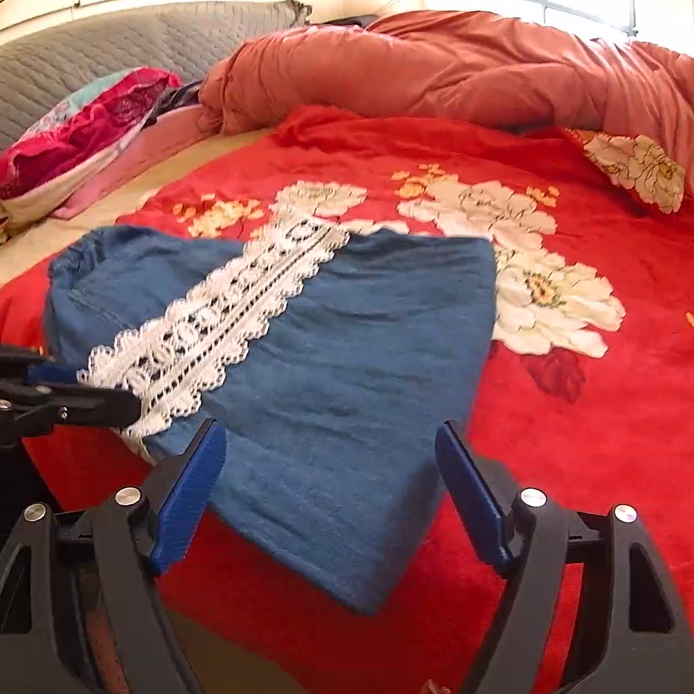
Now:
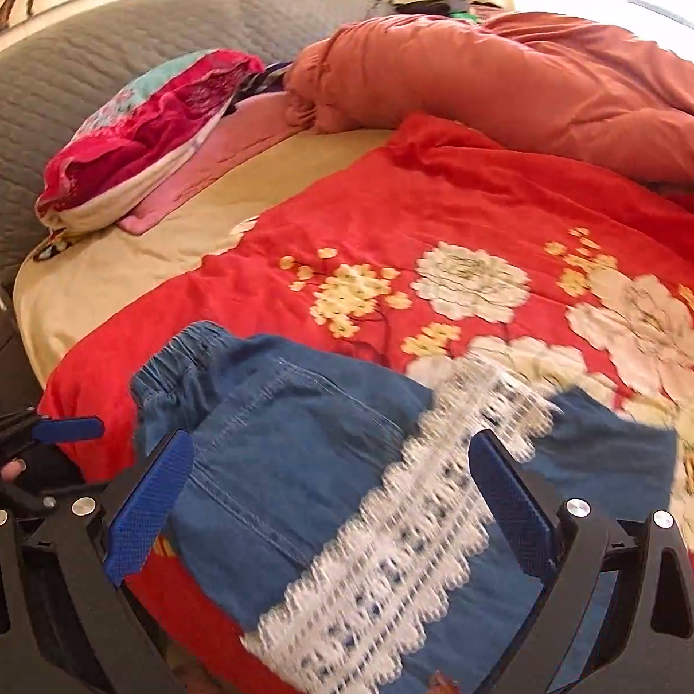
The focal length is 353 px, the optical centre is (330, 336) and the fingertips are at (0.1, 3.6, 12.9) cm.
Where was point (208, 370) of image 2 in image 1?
[102, 245]
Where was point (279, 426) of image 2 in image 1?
[145, 267]
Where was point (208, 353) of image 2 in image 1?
[103, 235]
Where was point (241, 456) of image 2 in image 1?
[114, 283]
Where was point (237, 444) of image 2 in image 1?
[114, 278]
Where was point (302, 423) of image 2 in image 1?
[161, 266]
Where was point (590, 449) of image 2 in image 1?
[390, 255]
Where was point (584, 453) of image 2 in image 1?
[384, 258]
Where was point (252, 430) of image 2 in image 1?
[126, 270]
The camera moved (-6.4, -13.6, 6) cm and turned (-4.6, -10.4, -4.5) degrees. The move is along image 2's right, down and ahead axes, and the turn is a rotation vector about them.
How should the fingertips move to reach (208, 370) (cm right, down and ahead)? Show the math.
Match in image 1: (102, 245)
Lens distortion: too large to triangulate
Depth ≈ 21.4 cm
Right of the camera ≈ -7.7 cm
Down from the camera ≈ 2.1 cm
From the fingertips = (right, down, depth) - fingertips = (-7.7, 2.1, 21.4) - (0.1, 3.6, 12.9) = (-7.8, -1.5, 8.5) cm
Between the fingers? no
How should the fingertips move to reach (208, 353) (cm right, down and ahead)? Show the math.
Match in image 1: (103, 235)
Lens distortion: too large to triangulate
Depth ≈ 21.8 cm
Right of the camera ≈ -7.9 cm
Down from the camera ≈ 1.1 cm
From the fingertips = (right, down, depth) - fingertips = (-7.9, 1.1, 21.8) - (0.1, 3.6, 12.9) = (-8.0, -2.5, 8.9) cm
Between the fingers? no
